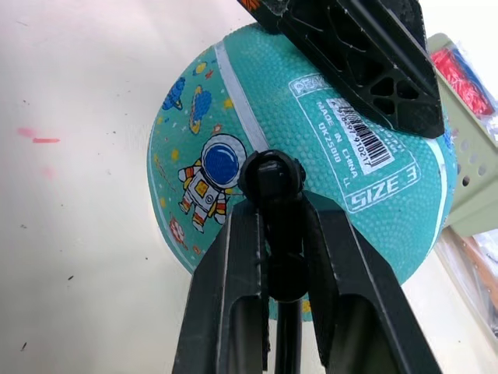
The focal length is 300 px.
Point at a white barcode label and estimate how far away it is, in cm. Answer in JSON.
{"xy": [372, 153], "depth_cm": 10.6}
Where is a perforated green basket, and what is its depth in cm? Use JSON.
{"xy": [475, 210], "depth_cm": 41.2}
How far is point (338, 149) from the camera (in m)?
0.10
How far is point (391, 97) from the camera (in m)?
0.11
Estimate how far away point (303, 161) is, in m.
0.10
